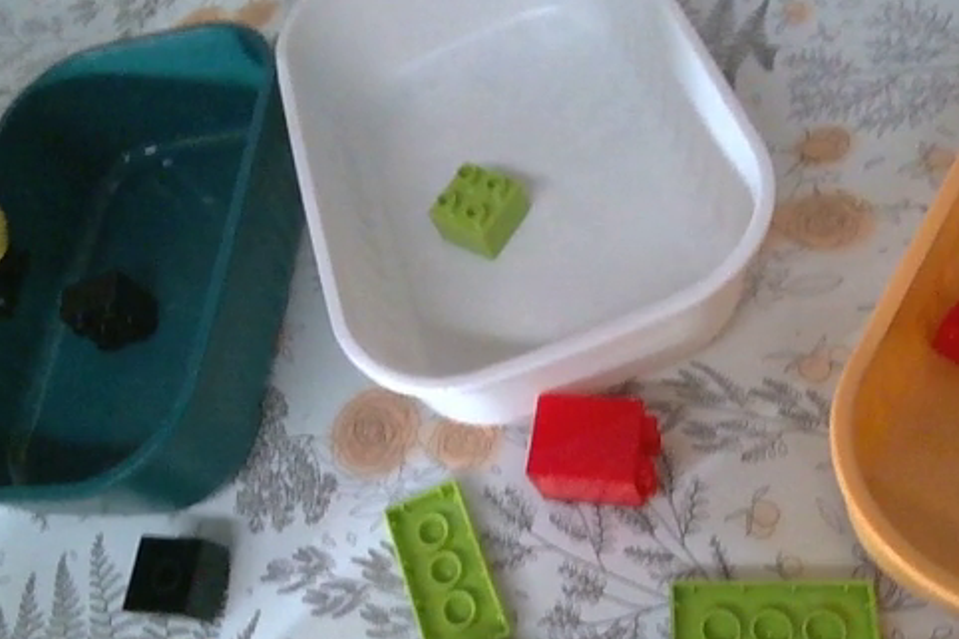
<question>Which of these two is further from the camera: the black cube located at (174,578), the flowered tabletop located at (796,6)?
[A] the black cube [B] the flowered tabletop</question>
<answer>B</answer>
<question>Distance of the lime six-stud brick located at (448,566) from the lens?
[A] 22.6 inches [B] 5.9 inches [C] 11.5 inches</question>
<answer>C</answer>
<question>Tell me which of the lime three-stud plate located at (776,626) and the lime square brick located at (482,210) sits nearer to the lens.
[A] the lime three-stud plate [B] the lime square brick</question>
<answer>A</answer>
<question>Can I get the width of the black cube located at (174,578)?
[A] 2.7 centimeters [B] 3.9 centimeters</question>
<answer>B</answer>
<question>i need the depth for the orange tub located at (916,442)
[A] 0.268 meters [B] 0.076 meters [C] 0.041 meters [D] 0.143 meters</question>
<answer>A</answer>
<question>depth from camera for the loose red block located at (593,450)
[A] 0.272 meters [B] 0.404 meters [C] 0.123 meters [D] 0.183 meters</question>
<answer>A</answer>
